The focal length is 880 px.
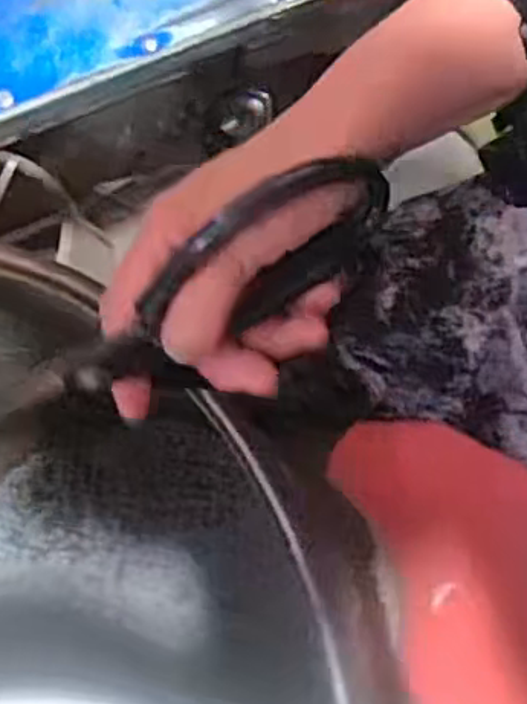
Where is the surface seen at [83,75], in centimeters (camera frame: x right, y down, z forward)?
(-10.0, -15.3, 47.4)

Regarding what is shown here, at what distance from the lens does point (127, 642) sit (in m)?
0.921

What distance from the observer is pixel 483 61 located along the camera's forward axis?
0.306 meters

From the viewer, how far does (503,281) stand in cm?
44.8

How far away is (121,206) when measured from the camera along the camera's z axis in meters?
1.100

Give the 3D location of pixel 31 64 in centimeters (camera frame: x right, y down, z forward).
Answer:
(-13.3, -16.3, 48.7)

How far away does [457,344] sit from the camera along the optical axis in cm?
47.0

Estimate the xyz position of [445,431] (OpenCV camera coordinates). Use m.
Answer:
(0.102, 0.042, 0.509)

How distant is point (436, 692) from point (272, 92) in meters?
0.547

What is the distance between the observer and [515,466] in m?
0.489

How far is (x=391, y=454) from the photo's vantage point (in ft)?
1.651

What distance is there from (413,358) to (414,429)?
49 mm

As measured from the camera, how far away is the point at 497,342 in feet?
1.501

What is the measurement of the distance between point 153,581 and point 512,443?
549 millimetres

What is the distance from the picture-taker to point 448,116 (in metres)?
0.313
